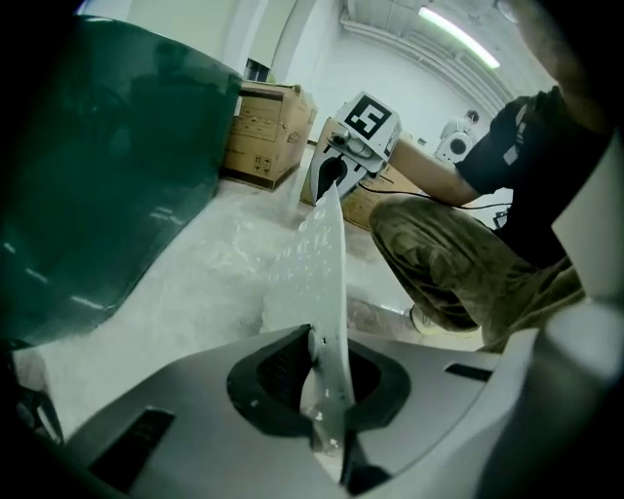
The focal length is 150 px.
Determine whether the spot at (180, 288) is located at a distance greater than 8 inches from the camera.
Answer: yes
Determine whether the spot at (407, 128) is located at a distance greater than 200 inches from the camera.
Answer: no
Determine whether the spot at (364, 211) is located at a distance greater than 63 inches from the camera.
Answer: no
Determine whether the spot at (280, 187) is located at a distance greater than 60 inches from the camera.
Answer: no
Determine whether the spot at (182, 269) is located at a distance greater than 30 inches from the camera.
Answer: no
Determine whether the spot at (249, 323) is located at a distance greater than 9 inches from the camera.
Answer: yes
